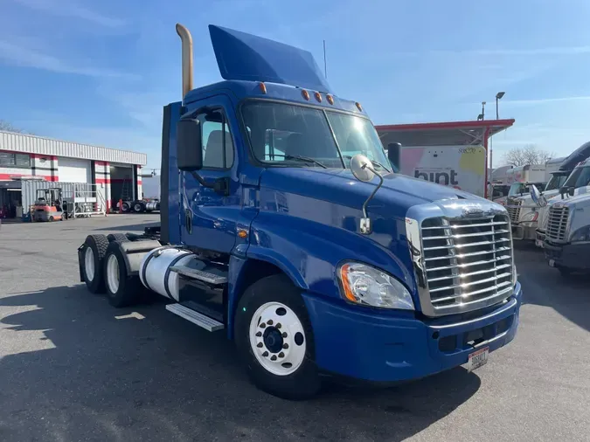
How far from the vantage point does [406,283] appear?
11.1 feet

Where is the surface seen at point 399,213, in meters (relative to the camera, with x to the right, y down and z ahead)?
(0.75, -0.05, 3.45)

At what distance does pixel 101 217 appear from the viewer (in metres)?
35.1

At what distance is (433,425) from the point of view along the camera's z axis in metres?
3.57

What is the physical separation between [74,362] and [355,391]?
286 cm

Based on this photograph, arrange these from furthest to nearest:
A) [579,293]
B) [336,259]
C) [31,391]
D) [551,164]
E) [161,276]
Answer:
1. [551,164]
2. [579,293]
3. [161,276]
4. [31,391]
5. [336,259]

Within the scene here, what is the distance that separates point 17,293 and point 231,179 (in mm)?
5719

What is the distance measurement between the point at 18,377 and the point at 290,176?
3.15 metres

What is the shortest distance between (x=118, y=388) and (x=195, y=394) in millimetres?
715

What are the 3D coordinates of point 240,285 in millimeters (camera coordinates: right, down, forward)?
(-485, 575, 4281)

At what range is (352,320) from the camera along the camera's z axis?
3.34m

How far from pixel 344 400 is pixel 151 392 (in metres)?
1.66

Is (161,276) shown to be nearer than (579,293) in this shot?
Yes

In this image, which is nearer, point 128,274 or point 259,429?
point 259,429

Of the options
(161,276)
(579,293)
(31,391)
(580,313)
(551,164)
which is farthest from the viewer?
(551,164)

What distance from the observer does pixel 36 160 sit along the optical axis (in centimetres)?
3578

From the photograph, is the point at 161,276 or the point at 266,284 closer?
the point at 266,284

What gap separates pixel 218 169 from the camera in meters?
4.77

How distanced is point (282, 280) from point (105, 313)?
4058mm

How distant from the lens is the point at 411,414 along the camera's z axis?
3748 mm

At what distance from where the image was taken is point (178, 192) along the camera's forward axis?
18.6 feet

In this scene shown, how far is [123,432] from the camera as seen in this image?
136 inches

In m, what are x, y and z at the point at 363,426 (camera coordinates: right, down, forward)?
(0.51, 1.53, 3.55)
